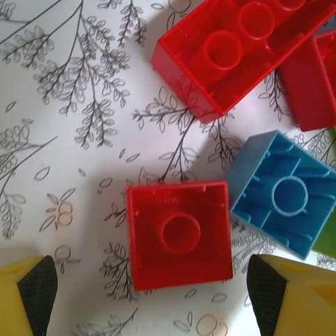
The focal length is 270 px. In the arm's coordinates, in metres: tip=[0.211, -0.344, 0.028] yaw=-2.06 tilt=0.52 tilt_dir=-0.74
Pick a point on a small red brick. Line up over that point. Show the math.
Small red brick: at (179, 235)
Going straight down, the gripper lands at: (151, 268)
Error right in the picture: about 0.008 m
Error up in the picture: about 0.012 m
Picture right, in the arm's axes = (cos(yaw), sin(yaw)) = (cos(-2.06), sin(-2.06)) = (-0.470, -0.883)
Picture up, in the arm's axes = (-sin(yaw), cos(yaw)) = (0.883, -0.470)
Move = error right * picture right + error up * picture up = 0.008 * (-0.470, -0.883) + 0.012 * (0.883, -0.470) = (0.007, -0.013) m
New position = tip + move = (0.211, -0.344) + (0.007, -0.013) = (0.218, -0.357) m
Distance to move = sqrt(0.007^2 + (-0.013)^2) = 0.015 m
Lined up already (within 0.02 m)? 0.015 < 0.02, so yes
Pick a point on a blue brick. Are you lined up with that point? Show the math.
Blue brick: at (288, 192)
Going straight down, the gripper lands at: (151, 268)
Error right in the picture: about 0.052 m
Error up in the picture: about 0.024 m
Picture right, in the arm's axes = (cos(yaw), sin(yaw)) = (cos(-2.06), sin(-2.06)) = (-0.470, -0.883)
Picture up, in the arm's axes = (-sin(yaw), cos(yaw)) = (0.883, -0.470)
Move = error right * picture right + error up * picture up = 0.052 * (-0.470, -0.883) + 0.024 * (0.883, -0.470) = (-0.003, -0.057) m
New position = tip + move = (0.211, -0.344) + (-0.003, -0.057) = (0.208, -0.401) m
Distance to move = sqrt((-0.003)^2 + (-0.057)^2) = 0.057 m
Lined up (within 0.02 m)? 0.057 >= 0.02, so no
